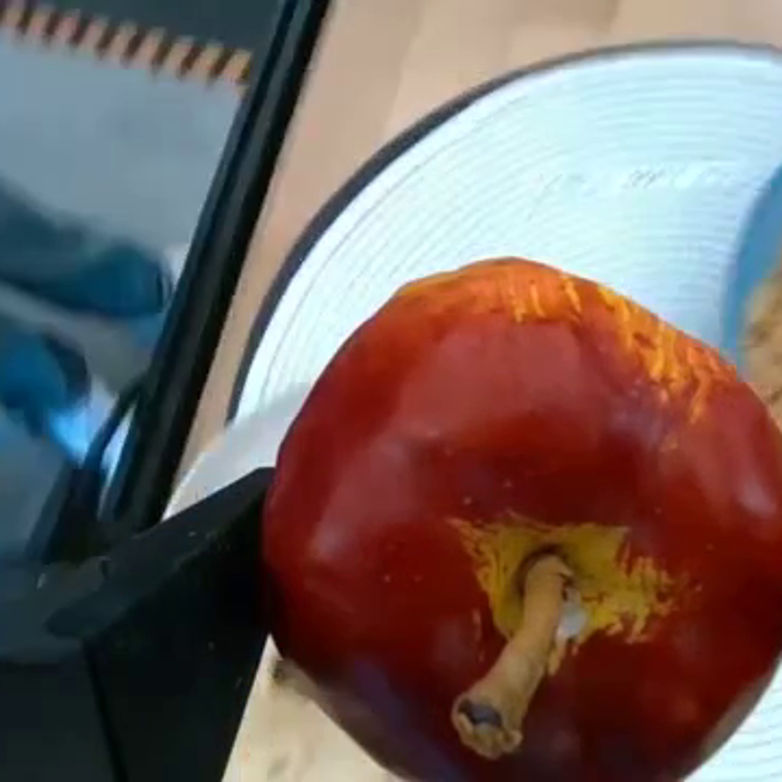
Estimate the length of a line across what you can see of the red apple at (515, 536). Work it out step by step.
Actual size ≈ 6.5 cm
Edges: (298, 413), (768, 681)
Apparent size = √((768 - 298)² + (681 - 413)²) = 541 px
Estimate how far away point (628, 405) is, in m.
0.08
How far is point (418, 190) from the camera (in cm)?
32.0
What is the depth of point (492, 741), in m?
0.07
